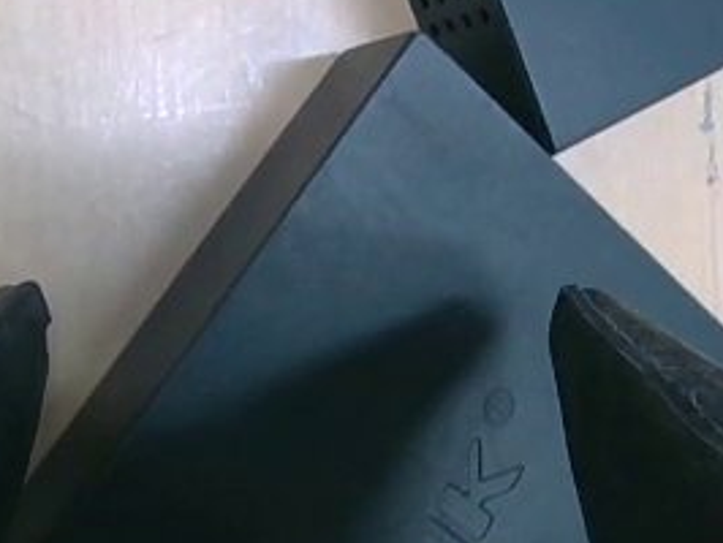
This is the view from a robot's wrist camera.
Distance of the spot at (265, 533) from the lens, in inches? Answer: About 5.6 in.
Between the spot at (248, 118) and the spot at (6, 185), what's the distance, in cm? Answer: 3.8 cm
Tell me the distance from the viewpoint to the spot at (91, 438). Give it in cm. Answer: Estimated at 14.2 cm.
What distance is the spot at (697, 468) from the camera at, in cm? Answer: About 9.5 cm.
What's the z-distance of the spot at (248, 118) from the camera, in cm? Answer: The depth is 16.3 cm.
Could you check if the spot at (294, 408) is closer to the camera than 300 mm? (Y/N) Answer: Y
